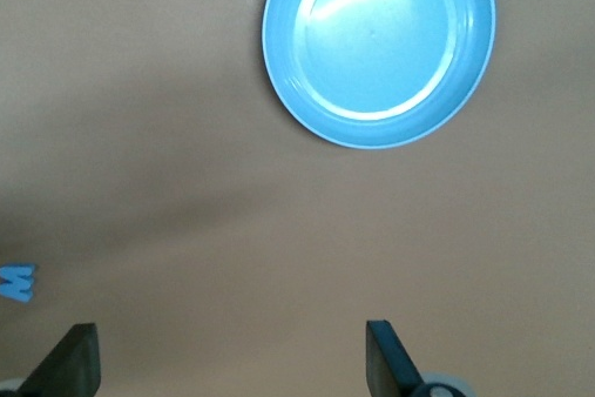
Distance from the jaw tips to the blue letter at column 17, row 289 along the approach axis?

27.0 cm

Where's the blue plate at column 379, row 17 relative to you, gripper frame, all three ways?

11.5 cm to the right, 15.9 cm up and 24.9 cm forward

I'm aiming for the blue letter at column 17, row 289: left or right from here?

left

